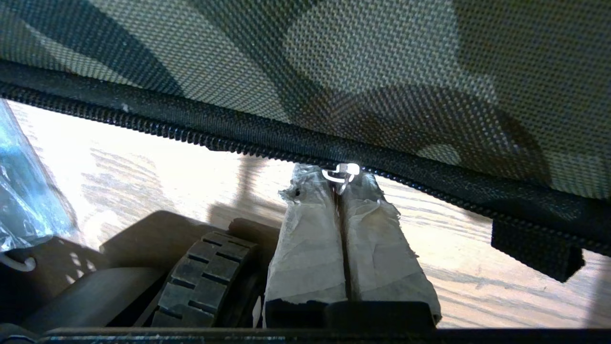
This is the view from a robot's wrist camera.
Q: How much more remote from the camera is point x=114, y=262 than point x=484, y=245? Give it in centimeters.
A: 20.6 centimeters
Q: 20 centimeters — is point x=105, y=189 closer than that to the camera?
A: Nope
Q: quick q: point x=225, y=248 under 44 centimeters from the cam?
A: Yep
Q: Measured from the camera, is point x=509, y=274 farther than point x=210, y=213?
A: Nope
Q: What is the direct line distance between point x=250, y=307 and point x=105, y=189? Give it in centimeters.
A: 25.8 centimeters
